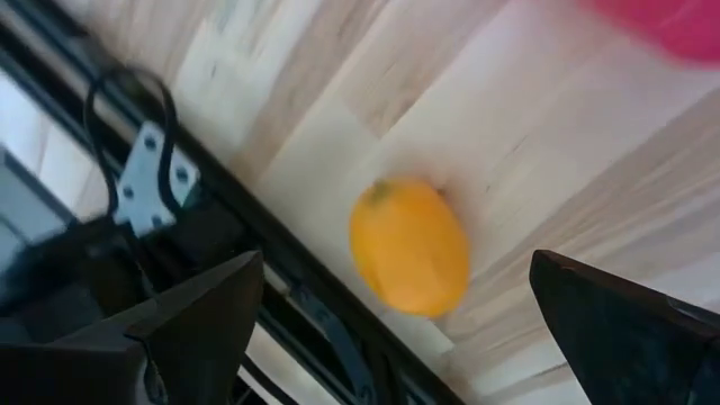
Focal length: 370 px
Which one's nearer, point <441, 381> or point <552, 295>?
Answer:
Point <552, 295>.
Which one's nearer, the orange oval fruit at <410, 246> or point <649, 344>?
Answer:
Point <649, 344>.
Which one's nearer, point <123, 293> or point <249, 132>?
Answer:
Point <123, 293>.
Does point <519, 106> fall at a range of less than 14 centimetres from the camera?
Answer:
Nope.
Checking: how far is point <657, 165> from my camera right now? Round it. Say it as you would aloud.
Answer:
Seventeen centimetres.
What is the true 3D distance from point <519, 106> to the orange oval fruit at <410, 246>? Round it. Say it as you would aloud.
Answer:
Nine centimetres.
